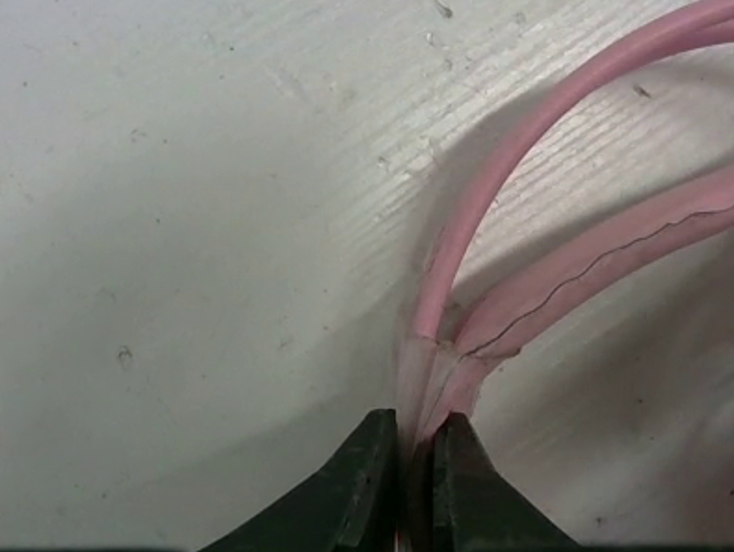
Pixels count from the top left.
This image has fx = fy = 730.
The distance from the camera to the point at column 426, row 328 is 16.3 centimeters.
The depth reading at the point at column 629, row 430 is 17.2 centimeters.
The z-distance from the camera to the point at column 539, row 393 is 17.0 centimeters.
